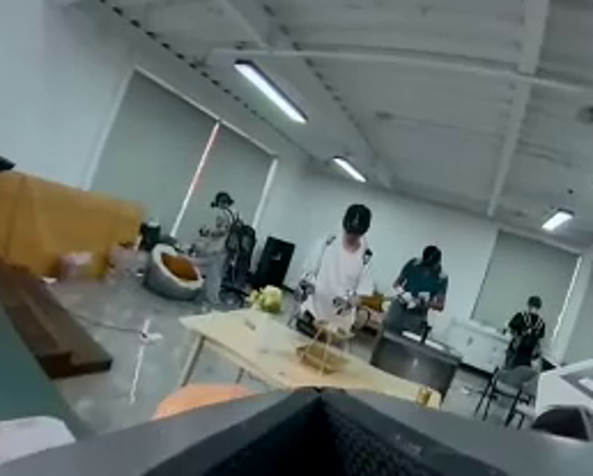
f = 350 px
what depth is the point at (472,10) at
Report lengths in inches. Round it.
Somewhere near 61 inches.

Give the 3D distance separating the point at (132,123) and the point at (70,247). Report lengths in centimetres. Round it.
It's about 156 centimetres.

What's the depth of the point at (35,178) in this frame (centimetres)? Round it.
Maybe 286 centimetres.

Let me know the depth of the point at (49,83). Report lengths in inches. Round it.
108 inches from the camera.

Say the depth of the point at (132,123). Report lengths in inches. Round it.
Its depth is about 147 inches.

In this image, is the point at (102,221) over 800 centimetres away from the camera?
nope

